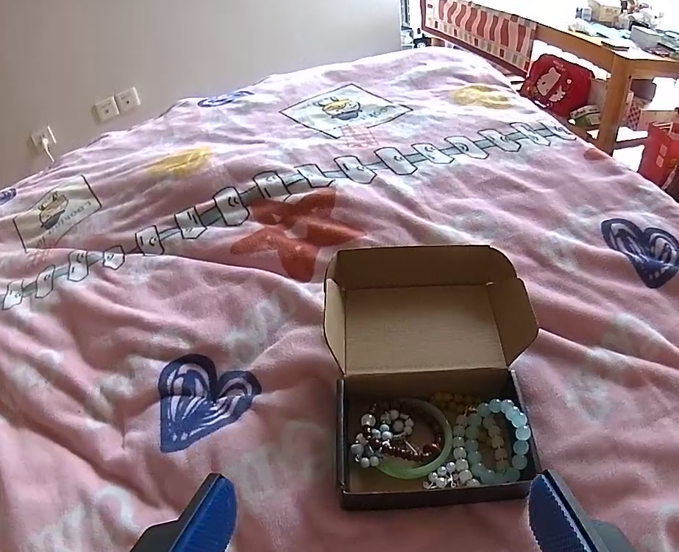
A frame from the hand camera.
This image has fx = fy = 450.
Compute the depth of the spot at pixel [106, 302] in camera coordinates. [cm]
~51.7 cm
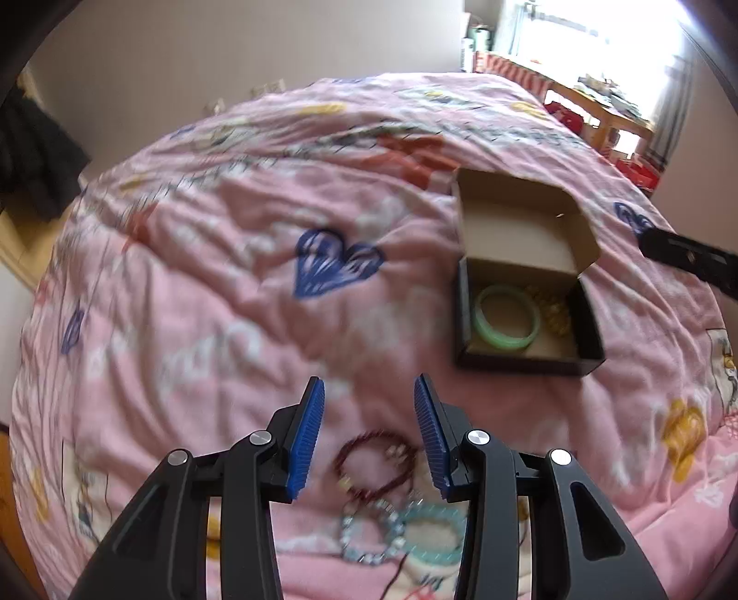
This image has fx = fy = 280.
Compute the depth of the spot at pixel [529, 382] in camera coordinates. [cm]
~23.6 cm
